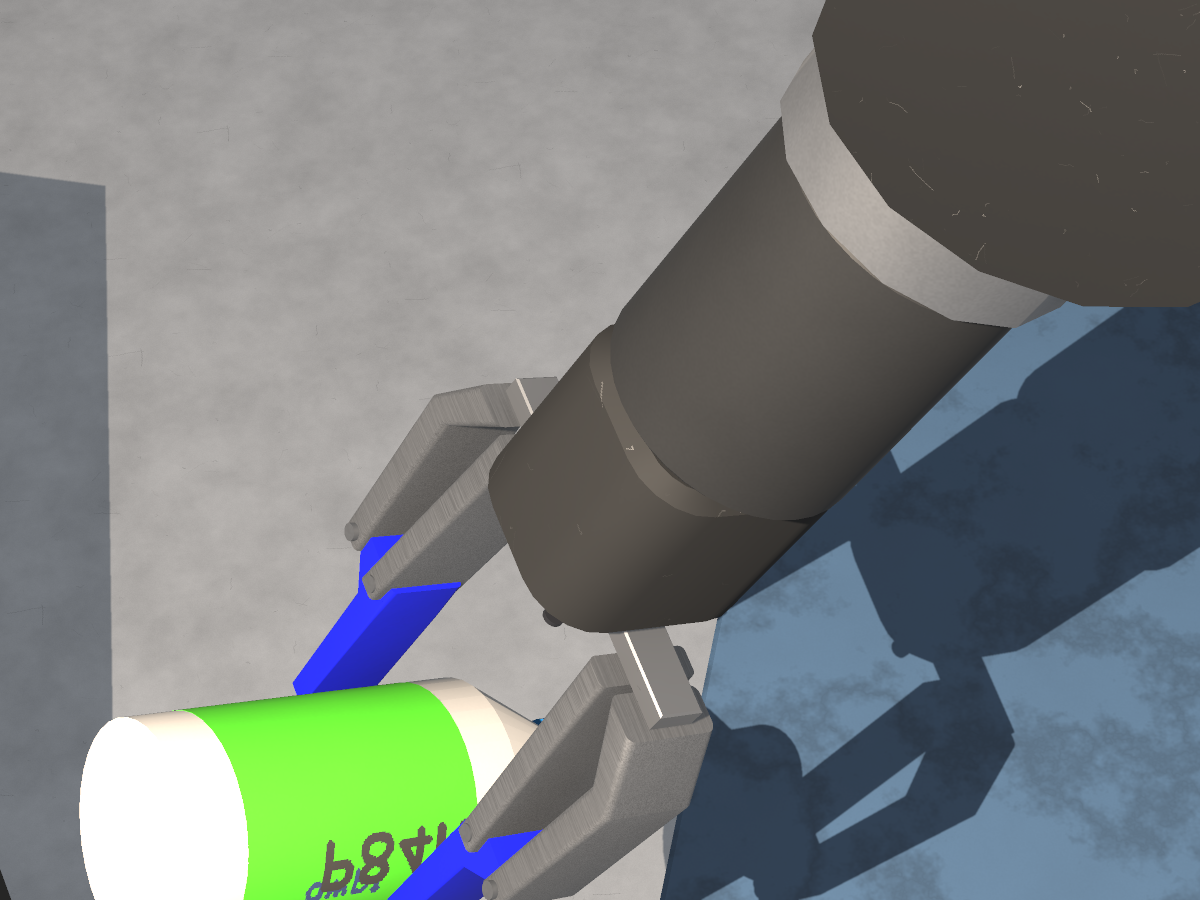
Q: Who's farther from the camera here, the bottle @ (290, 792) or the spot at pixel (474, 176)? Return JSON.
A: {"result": "spot at pixel (474, 176)"}
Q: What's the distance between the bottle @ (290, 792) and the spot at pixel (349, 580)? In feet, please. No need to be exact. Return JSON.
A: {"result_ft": 5}
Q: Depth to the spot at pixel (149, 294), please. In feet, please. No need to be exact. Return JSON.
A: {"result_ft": 8}
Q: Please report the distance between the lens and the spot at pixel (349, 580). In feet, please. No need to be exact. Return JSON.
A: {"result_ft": 7}
